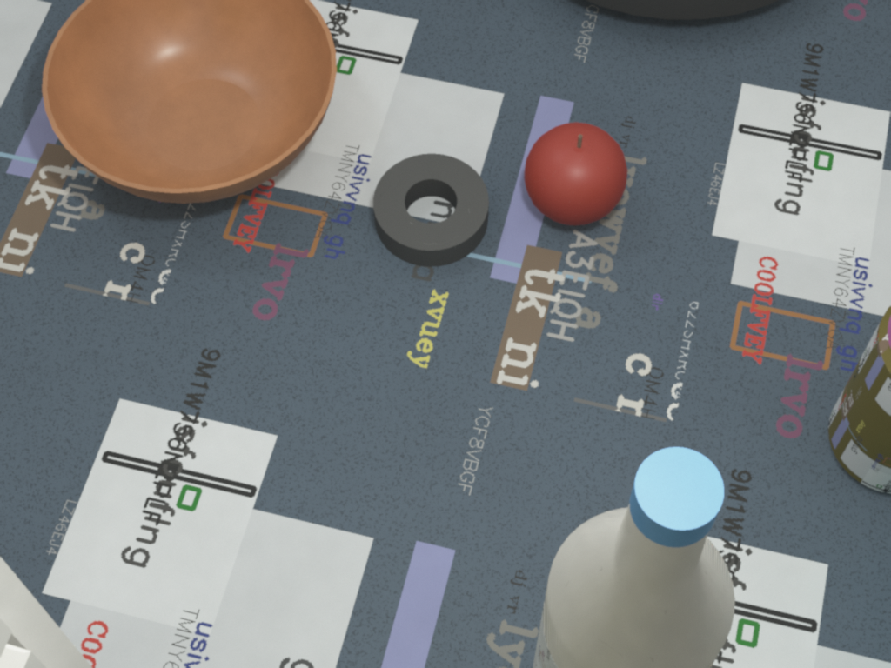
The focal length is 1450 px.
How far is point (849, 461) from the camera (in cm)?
79.7
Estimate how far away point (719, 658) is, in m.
0.76
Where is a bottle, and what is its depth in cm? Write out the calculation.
Position in the image: (643, 577)
Opposite edges: (555, 557), (721, 557)
Size in pixels = 721 - 555 = 166 px
Physical size ≈ 6.6 cm
Distance from the camera = focal length * physical size / size in pixels = 1450 * 6.6 / 166 = 57.7 cm
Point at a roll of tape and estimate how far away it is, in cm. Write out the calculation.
Position in the image: (437, 236)
Opposite edges: (373, 210), (488, 210)
Size in pixels = 488 - 373 = 115 px
Physical size ≈ 6.9 cm
Distance from the camera = focal length * physical size / size in pixels = 1450 * 6.9 / 115 = 87.0 cm
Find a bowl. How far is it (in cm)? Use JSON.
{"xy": [189, 92], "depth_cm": 93.6}
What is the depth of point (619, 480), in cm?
81.1
